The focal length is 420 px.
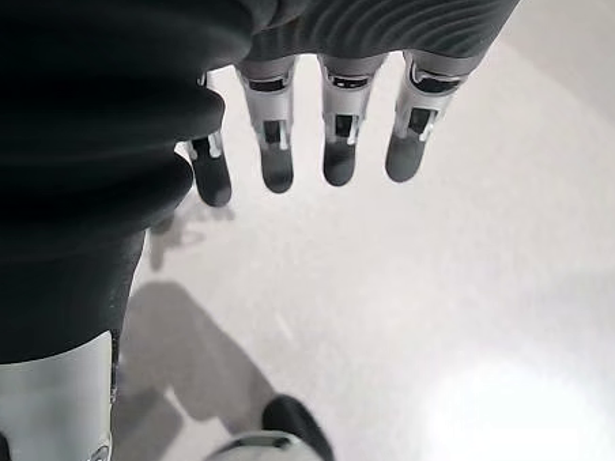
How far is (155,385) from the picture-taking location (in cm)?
57.8

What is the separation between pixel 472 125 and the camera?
56.2cm

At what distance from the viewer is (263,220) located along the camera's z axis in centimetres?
58.8

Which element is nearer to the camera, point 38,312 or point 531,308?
point 38,312

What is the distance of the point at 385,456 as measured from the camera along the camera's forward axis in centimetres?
51.5

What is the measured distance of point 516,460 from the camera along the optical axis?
0.492 metres

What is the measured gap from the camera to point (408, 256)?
1.807 feet

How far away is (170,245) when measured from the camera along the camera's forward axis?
60.1cm

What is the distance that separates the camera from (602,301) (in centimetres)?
50.5

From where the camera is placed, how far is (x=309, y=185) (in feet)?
1.916

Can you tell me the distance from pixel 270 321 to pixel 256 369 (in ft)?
0.216

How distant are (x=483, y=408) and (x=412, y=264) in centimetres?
19.5

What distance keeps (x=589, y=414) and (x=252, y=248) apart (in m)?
0.464

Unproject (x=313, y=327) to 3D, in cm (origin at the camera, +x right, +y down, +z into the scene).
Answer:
(0.9, 13.0, 55.7)

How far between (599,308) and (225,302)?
18.67 inches

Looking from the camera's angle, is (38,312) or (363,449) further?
(363,449)

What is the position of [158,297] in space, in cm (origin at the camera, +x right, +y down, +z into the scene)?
(-21.1, 9.5, 59.4)

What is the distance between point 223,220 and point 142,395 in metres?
0.267

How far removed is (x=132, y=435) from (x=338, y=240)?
393 millimetres

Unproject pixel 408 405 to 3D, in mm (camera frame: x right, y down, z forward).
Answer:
(128, 222, 521)
